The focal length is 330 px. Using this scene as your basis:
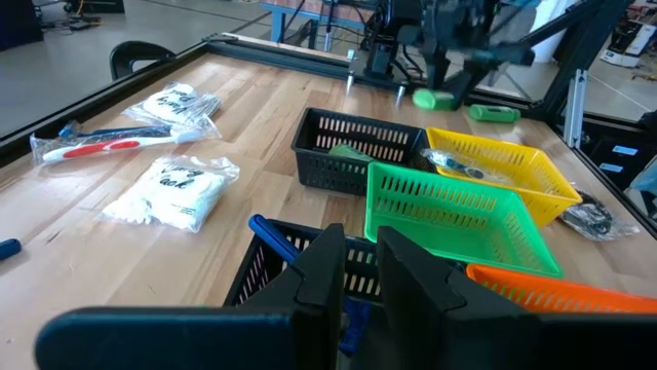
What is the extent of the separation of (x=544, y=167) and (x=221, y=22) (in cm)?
401.0

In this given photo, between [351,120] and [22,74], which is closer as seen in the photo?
[351,120]

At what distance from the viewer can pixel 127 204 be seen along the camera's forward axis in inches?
11.45

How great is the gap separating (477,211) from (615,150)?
55.7cm

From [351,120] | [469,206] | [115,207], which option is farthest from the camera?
[351,120]

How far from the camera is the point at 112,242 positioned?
0.905ft

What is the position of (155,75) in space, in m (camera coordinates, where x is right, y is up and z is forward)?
(-0.284, 0.184, 0.537)

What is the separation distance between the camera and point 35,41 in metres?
2.614

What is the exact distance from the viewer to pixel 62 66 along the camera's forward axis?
2317 millimetres

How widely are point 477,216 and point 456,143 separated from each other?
0.118 m

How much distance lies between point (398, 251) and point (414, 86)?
0.650 metres

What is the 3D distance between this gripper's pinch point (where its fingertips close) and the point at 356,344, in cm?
14.8

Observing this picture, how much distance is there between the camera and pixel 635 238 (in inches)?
15.49

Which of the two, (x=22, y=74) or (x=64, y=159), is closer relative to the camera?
(x=64, y=159)

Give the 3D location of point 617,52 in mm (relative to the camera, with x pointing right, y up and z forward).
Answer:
(3903, 1856, 4497)

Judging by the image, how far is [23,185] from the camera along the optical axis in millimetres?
310

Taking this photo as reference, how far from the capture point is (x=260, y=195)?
0.353 meters

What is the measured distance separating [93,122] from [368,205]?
365mm

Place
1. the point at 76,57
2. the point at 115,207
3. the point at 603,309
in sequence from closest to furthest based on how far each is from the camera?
the point at 603,309 < the point at 115,207 < the point at 76,57

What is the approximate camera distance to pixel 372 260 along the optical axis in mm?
247

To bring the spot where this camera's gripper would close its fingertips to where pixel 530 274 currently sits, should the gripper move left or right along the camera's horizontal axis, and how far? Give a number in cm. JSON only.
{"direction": "right", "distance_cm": 13.6}

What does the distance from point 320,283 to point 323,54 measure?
767 mm

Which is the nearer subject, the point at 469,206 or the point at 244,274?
the point at 244,274

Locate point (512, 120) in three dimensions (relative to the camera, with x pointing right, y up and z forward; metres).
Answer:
(0.348, 0.131, 0.633)

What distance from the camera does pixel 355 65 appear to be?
68.6cm

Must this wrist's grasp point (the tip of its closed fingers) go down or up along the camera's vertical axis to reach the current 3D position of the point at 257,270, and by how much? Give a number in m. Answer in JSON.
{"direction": "down", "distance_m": 0.037}

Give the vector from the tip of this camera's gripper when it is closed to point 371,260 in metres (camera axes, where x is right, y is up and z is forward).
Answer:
(0.020, -0.034, 0.138)
